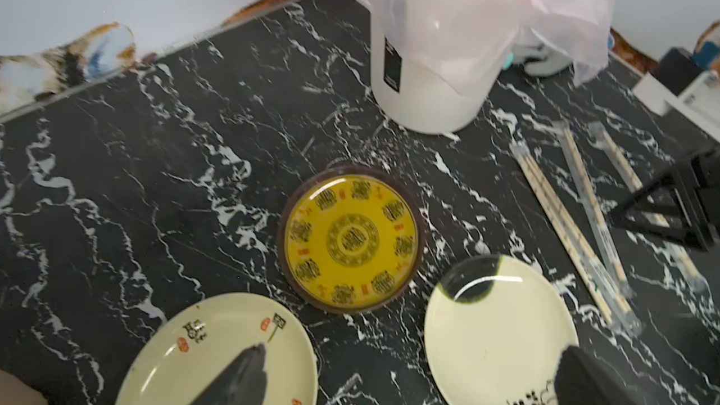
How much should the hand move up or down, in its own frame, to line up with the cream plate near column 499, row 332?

22.0 cm down

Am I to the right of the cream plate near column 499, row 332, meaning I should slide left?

nope

